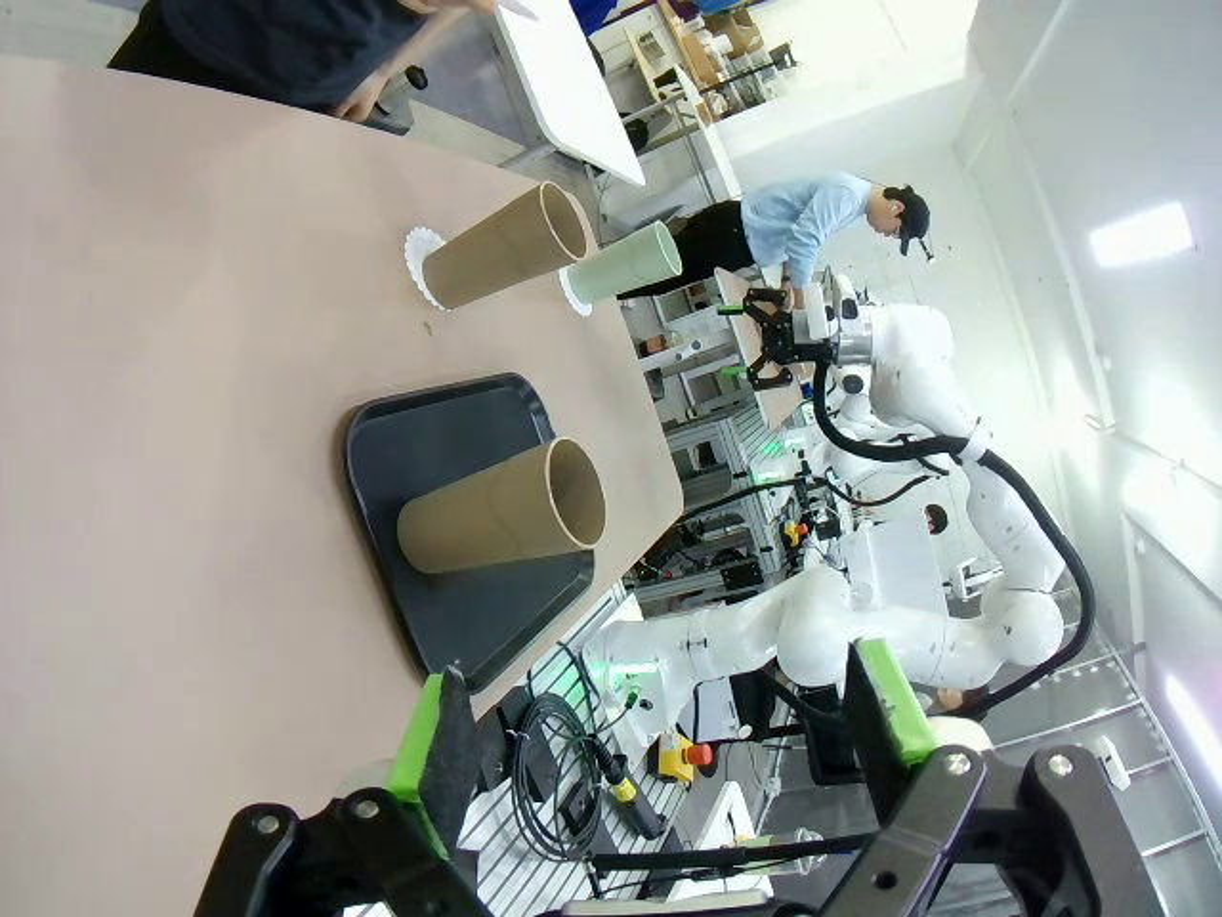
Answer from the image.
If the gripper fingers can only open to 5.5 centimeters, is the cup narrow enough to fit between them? No.
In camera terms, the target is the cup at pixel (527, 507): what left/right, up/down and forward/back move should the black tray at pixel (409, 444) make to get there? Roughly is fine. Right: 12 centimeters; down: 5 centimeters; back: 11 centimeters.
